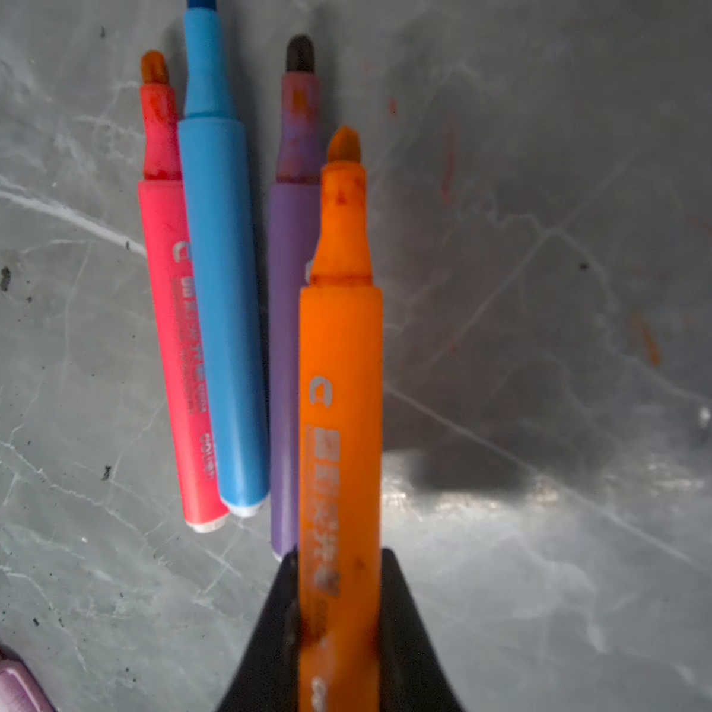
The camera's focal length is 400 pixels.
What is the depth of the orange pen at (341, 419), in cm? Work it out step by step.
True span ≈ 1.4 cm
Endpoints: (300, 419), (382, 419)
Span in pixels = 382 - 300 = 82 px
Distance from the camera = focal length × true span / span in pixels = 400 × 1.4 / 82 = 6.8 cm
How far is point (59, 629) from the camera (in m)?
0.216
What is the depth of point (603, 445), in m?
0.088
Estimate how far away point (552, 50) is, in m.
0.072
